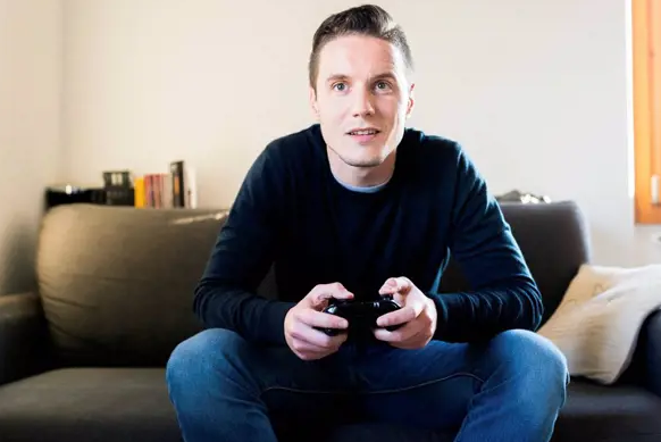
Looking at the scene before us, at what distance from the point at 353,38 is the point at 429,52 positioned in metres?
1.17

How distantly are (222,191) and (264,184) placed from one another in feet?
3.66

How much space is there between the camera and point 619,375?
5.71 feet

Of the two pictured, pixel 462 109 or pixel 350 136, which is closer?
pixel 350 136

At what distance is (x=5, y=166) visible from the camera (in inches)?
86.0

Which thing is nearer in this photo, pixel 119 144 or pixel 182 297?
pixel 182 297

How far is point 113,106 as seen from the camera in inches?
102

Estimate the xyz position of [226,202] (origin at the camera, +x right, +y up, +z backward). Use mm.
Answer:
(-364, 64, -2587)

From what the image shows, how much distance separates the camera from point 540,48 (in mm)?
2551

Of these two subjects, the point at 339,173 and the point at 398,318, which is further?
the point at 339,173

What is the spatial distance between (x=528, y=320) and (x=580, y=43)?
1.48 metres

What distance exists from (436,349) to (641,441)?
472 mm

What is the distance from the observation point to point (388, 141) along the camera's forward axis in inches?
56.4

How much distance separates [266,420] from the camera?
1246mm

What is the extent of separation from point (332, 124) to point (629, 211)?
1.50m

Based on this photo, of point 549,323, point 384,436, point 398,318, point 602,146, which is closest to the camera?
point 398,318

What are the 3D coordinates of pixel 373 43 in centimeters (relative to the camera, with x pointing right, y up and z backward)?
(8, 35, -144)

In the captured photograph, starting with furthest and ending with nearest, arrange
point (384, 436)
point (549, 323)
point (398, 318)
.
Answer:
point (549, 323) > point (384, 436) > point (398, 318)

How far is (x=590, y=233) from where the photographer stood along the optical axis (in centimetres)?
247

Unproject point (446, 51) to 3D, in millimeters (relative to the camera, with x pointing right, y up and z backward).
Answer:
(405, 589, -2554)

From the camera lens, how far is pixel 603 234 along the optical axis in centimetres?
252

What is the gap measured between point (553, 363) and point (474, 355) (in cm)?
16

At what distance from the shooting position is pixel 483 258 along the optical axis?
4.78 ft
